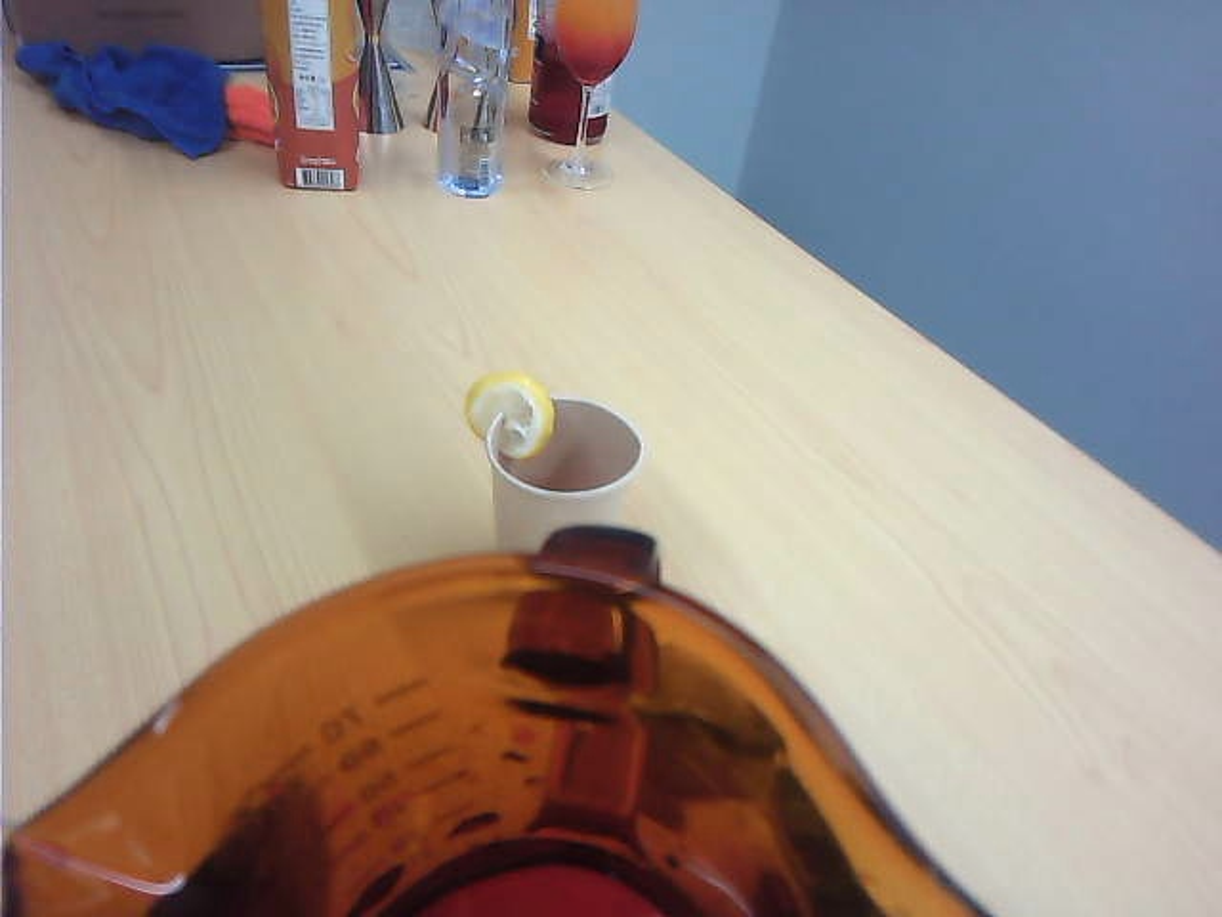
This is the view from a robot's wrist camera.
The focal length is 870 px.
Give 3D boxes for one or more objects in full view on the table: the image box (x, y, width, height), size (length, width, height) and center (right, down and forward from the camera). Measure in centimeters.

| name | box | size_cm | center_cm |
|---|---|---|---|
| white paper cup | [485, 397, 160, 155] | [7.5, 6.3, 9.5] | [-2.5, 3.0, 43.7] |

